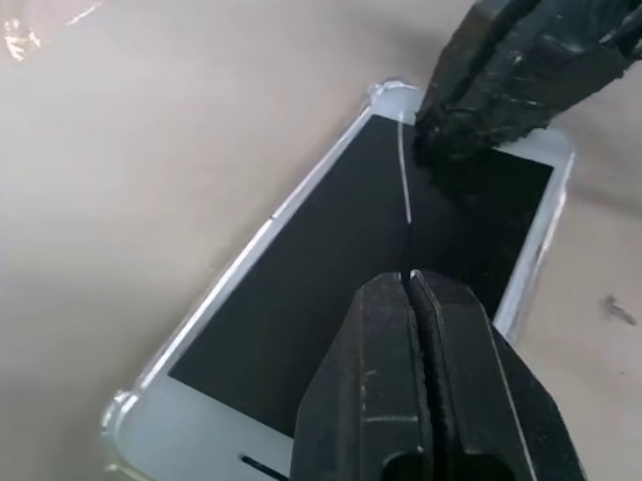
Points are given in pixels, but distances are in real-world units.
The straight-line distance between point <599, 211> and point <304, 128> is 7.7 centimetres.
The distance between the lens and point <177, 109> is 14.4 centimetres.
From the lens, point <42, 255> is about 11.2 centimetres away.
The depth at point <203, 371> is 9.8 centimetres.
The distance between the lens and point <599, 211> is 12.8 centimetres.
